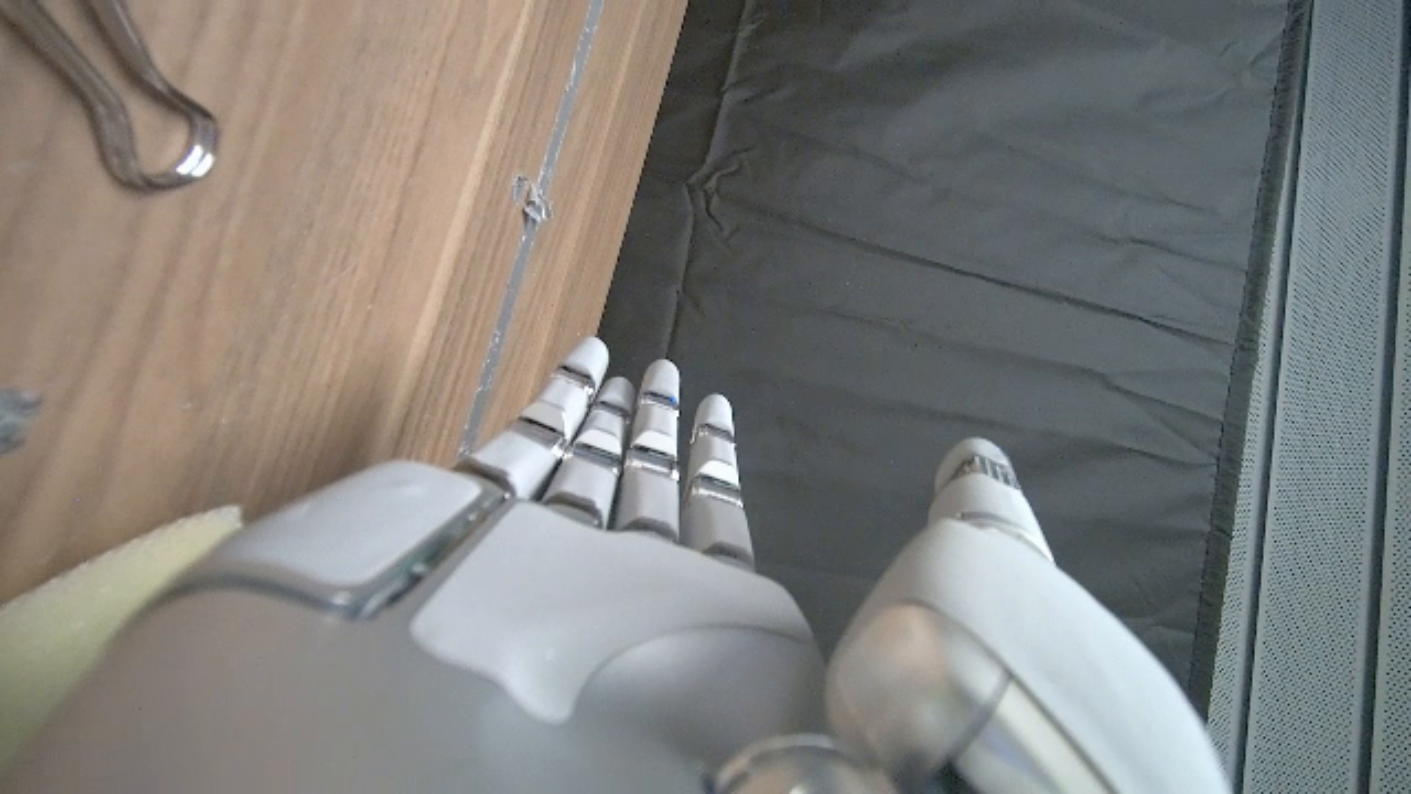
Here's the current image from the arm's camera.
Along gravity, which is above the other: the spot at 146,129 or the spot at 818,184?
It's the spot at 818,184.
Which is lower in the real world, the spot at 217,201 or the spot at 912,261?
It's the spot at 217,201.
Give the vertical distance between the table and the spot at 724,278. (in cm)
Its height is 12.5 cm.
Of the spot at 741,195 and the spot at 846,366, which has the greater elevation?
The spot at 846,366 is higher.
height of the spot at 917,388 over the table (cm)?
It's 39.0 cm up.
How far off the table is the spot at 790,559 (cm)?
Its height is 28.1 cm.
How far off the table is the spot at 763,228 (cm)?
It's 15.6 cm up.
